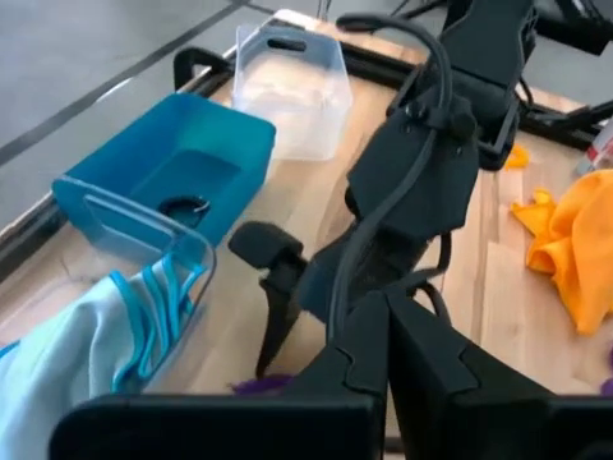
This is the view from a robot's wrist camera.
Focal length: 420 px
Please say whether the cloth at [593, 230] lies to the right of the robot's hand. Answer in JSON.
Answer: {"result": true}
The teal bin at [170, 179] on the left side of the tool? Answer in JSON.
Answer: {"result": true}
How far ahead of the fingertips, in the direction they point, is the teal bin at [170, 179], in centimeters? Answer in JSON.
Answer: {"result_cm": 34.3}
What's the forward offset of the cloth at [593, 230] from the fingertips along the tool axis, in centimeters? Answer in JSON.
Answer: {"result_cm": 29.6}
